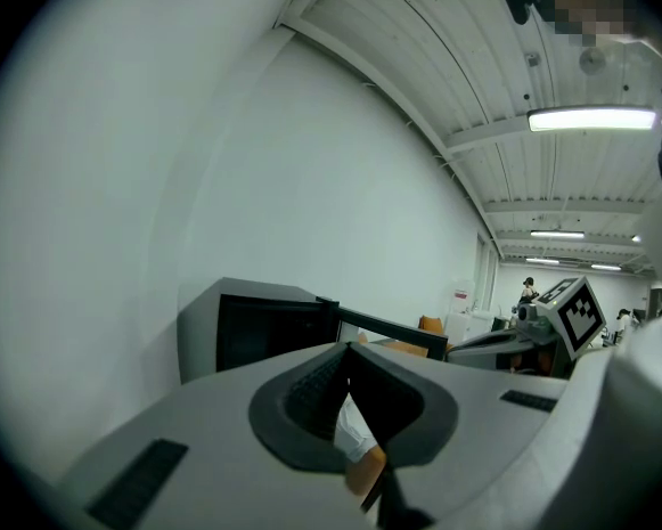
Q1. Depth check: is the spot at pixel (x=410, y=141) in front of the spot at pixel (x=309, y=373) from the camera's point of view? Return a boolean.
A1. false

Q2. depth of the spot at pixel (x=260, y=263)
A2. around 0.81 m

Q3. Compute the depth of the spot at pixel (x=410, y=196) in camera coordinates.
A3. around 1.42 m

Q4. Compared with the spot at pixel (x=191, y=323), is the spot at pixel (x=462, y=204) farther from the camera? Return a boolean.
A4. true

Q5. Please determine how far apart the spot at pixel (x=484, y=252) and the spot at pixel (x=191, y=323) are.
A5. around 5.56 m

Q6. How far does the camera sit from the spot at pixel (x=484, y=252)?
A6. around 3.57 m

